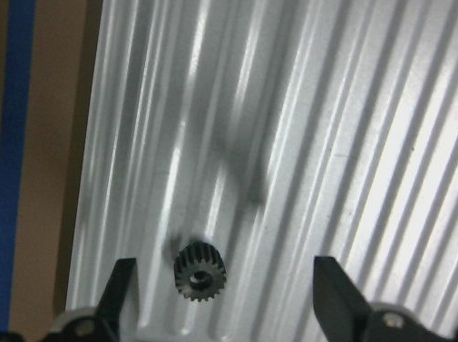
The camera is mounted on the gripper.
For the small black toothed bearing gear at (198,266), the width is 21 mm.
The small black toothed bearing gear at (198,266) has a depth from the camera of 171 mm.
